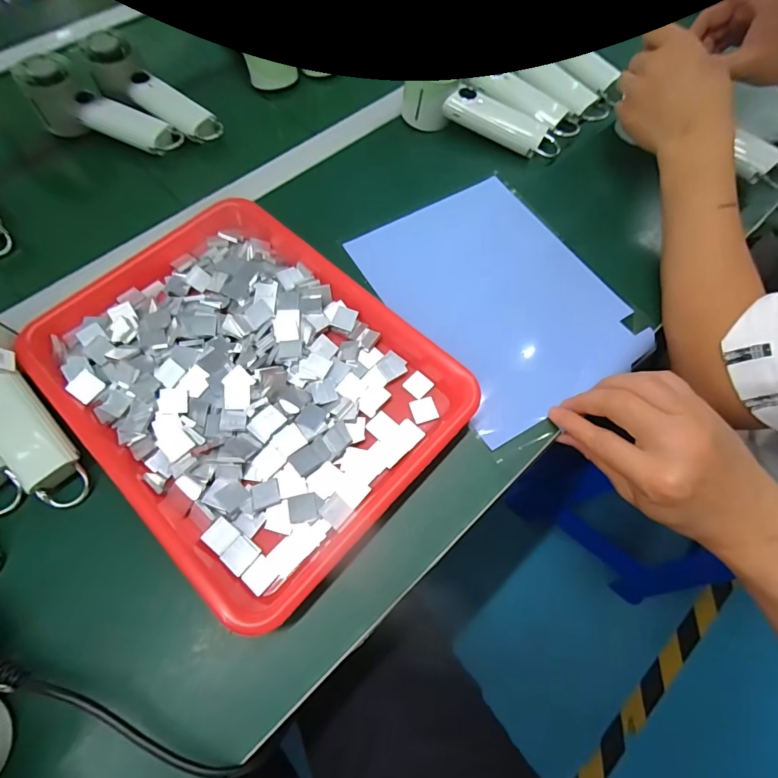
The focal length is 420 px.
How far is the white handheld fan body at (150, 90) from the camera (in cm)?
49.8
